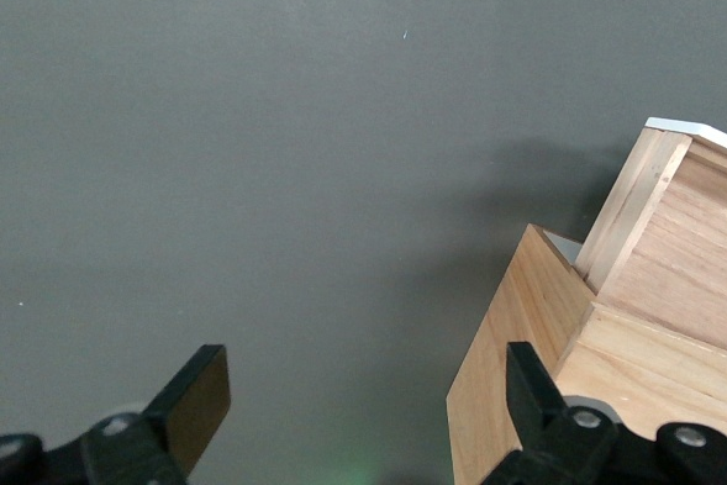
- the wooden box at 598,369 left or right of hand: right
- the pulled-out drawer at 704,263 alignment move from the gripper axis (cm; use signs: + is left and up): [-28.5, -2.3]
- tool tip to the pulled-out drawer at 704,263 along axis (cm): 26.2
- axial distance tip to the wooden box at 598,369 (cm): 19.3
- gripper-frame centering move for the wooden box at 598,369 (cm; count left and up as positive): [-16.2, -8.9]
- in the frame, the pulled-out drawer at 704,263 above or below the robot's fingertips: above
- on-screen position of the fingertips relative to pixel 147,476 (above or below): above
